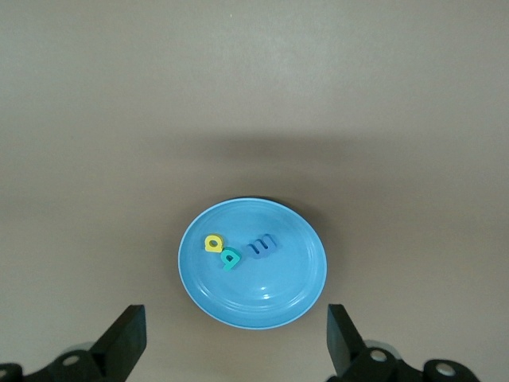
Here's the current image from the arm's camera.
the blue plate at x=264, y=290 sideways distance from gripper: right by 20 mm
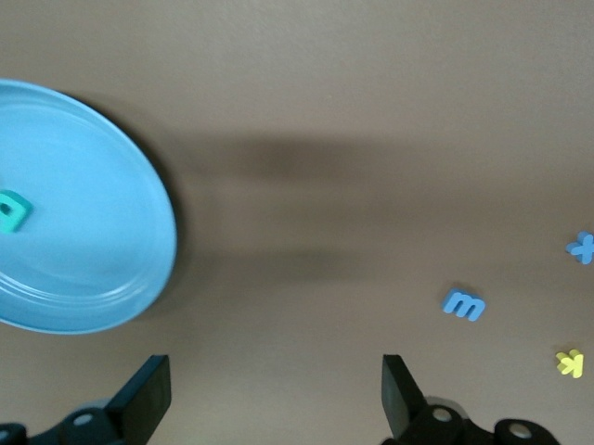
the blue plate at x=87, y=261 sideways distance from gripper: left by 165 mm
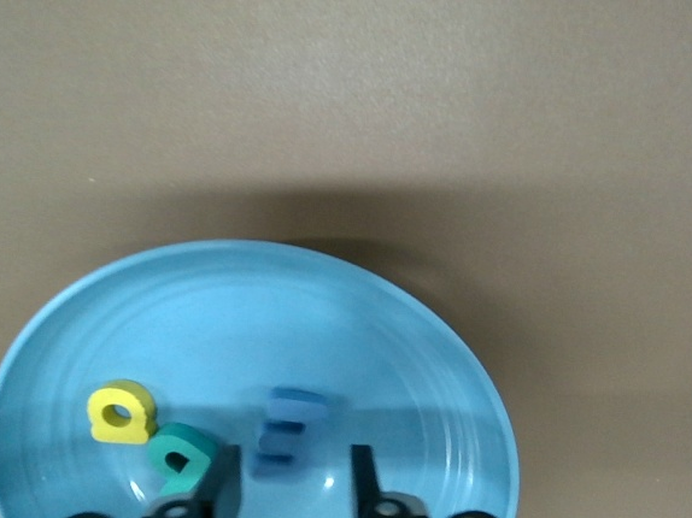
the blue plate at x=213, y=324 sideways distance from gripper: left by 30 mm
